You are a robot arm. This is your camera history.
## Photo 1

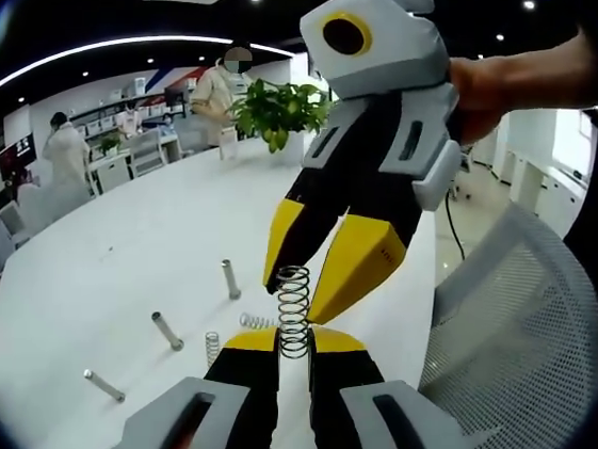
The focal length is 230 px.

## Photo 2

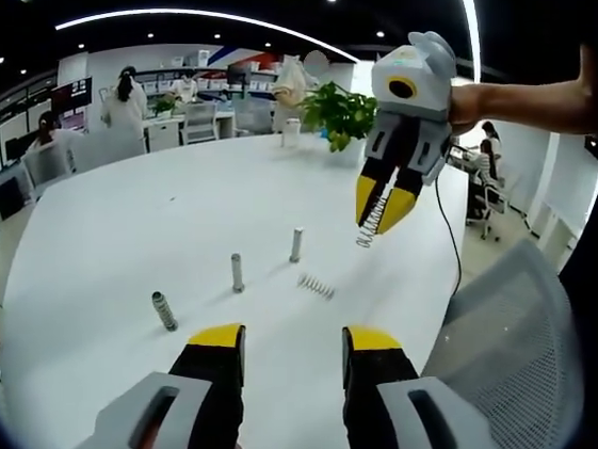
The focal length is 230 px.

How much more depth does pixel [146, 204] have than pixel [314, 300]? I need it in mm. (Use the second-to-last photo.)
489 millimetres
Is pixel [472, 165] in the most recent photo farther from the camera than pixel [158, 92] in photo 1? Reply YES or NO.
NO
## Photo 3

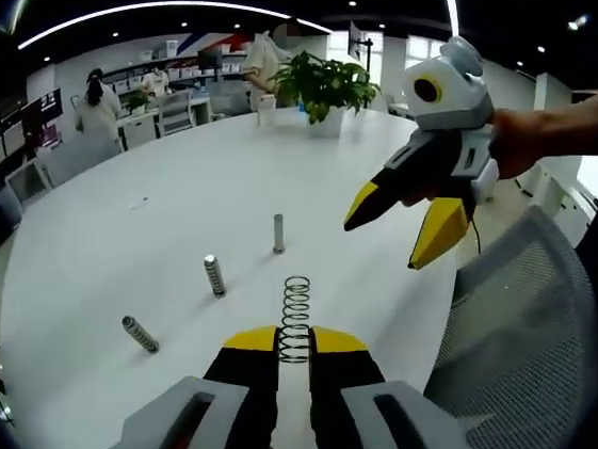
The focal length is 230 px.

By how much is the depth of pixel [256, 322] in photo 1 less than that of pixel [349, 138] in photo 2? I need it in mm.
548 millimetres
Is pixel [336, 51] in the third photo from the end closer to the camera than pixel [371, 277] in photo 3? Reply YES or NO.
YES
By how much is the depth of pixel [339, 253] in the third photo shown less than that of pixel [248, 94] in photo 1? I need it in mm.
408 millimetres
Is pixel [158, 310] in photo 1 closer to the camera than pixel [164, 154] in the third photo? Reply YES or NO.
YES
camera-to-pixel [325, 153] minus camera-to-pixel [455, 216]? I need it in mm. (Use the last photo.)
545 millimetres
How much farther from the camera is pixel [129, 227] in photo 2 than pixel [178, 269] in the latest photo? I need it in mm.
95 millimetres
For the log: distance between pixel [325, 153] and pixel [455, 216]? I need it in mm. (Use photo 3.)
585 millimetres
